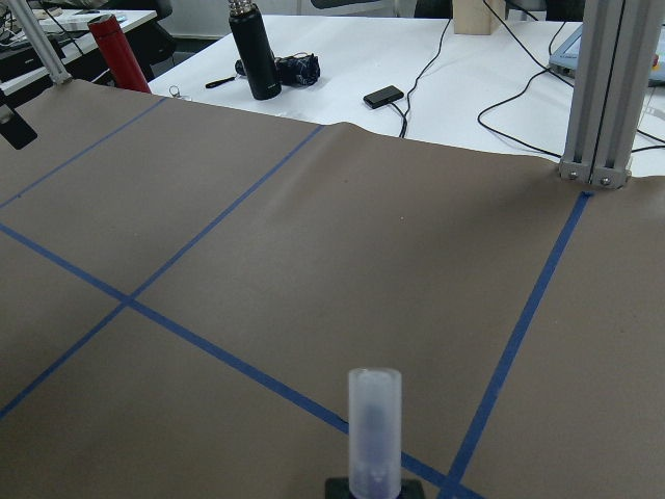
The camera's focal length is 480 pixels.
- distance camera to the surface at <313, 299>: 50.3 cm
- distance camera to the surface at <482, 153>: 62.5 cm
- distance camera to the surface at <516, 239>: 50.5 cm
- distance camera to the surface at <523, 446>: 35.6 cm
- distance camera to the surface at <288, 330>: 48.0 cm
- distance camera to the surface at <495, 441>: 36.3 cm
